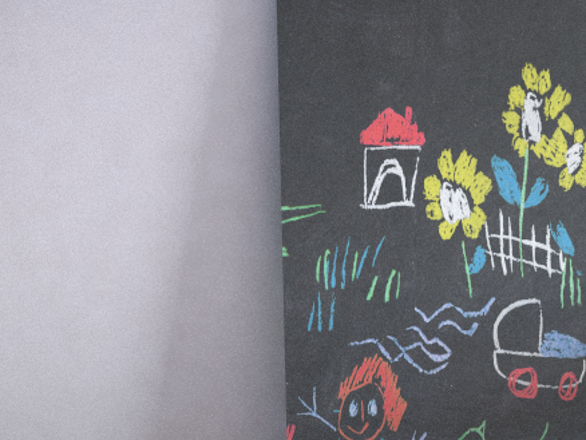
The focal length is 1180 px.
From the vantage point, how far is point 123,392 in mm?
3685

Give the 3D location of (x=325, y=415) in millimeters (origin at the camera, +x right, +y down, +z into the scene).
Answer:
(96, 584, 3549)

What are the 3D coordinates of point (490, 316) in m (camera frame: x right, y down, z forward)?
(0.59, 0.29, 3.60)

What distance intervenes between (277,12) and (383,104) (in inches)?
16.6

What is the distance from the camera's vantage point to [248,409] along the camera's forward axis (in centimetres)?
373

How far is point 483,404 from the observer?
141 inches

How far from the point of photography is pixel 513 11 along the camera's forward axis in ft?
11.9

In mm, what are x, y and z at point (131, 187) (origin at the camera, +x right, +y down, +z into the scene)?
(-499, -99, 3643)

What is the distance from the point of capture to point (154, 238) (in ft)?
12.0

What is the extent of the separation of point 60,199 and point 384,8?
3.75 feet

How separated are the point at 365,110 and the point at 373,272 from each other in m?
0.49

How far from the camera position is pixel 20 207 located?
11.9ft

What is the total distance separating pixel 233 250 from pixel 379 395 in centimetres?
63

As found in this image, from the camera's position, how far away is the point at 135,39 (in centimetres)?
361

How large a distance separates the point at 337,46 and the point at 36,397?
1.43m

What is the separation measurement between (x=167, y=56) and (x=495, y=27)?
99 centimetres

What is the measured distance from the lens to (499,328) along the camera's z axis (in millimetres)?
3605

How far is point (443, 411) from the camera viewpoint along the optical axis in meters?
3.58
